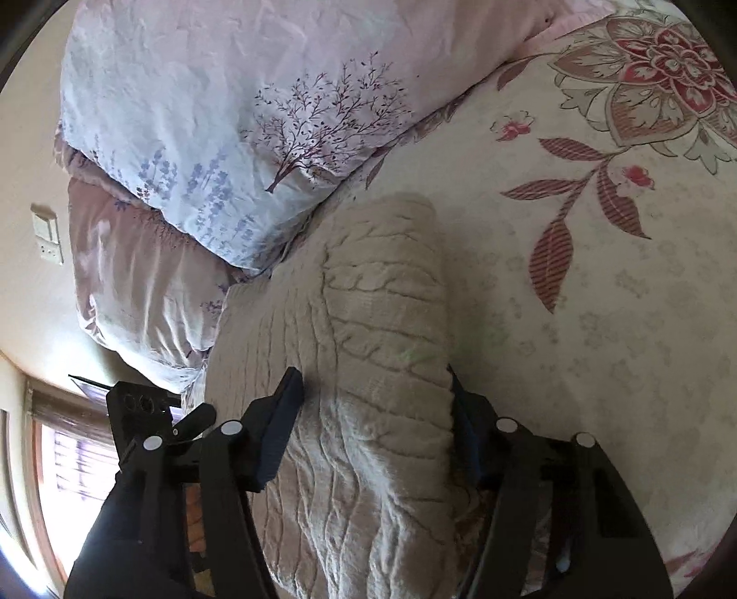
Guess how far the bedspread seen at (599, 276) is from the lens. Report lengths in cm. Digits only. 7.5
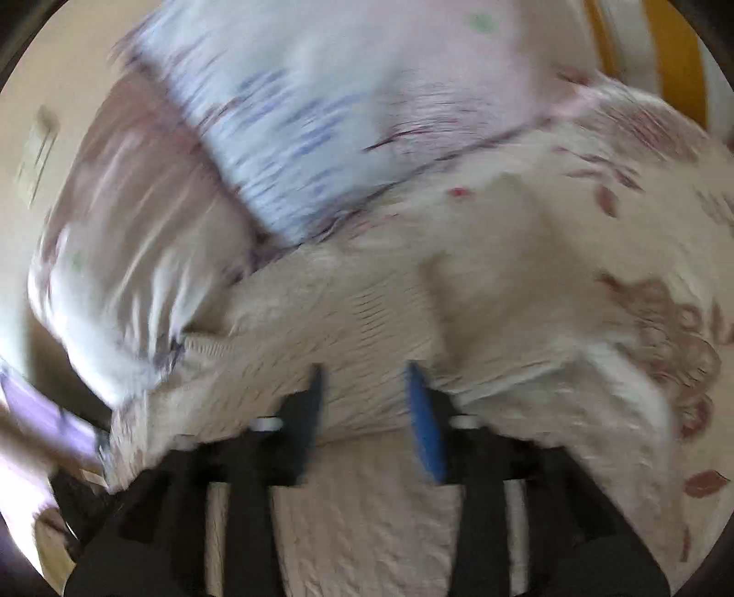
Guess how far the spot at pixel (288, 140) is from the lens. Report lengths in cm. Digits only. 21.5
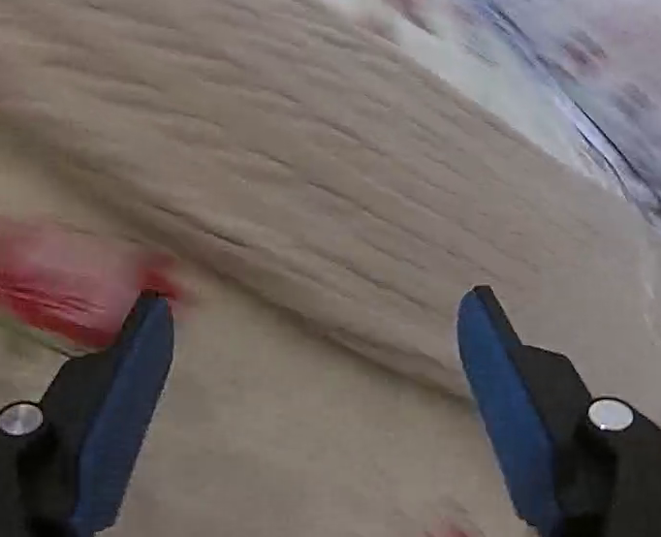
Guess how far the spot at pixel (4, 98) is from the lens. Report lengths in cm. Digits only. 12.1
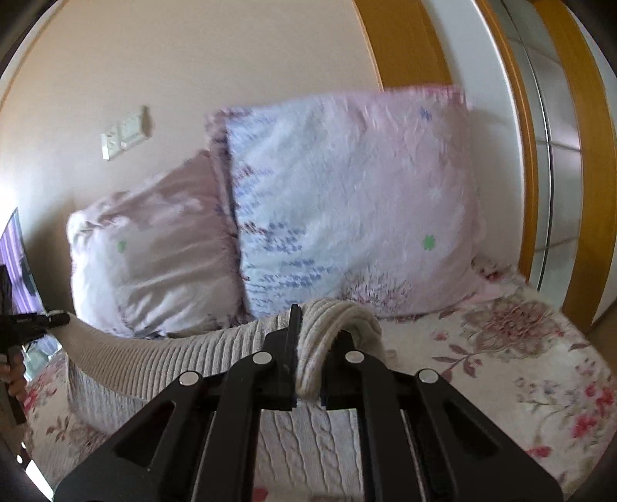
Guess how far the wall switch plate seen at (125, 133) is from the lens. Report lengths in cm. Digits only. 37.0
